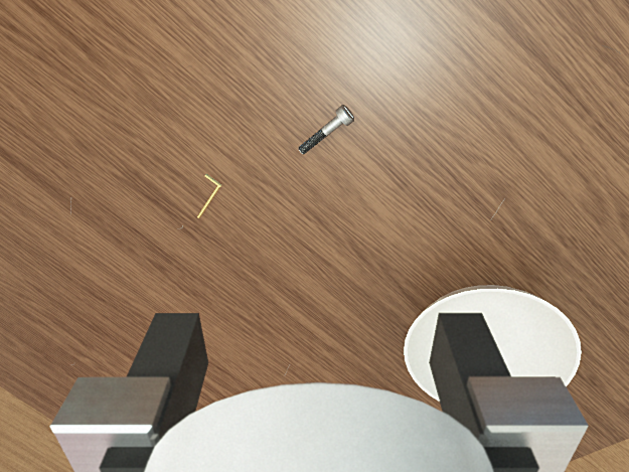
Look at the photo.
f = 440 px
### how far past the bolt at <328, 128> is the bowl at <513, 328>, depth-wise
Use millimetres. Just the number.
63

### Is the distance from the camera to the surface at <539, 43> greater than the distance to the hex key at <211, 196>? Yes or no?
no

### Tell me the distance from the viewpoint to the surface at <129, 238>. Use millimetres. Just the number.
445

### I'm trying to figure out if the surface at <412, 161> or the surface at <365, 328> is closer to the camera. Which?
surface at <412, 161>

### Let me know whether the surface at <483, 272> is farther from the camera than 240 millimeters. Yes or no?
yes

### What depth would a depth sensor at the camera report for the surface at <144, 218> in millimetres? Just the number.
429

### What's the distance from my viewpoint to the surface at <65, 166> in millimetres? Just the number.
418

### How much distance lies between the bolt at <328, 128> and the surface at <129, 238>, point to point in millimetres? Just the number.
240

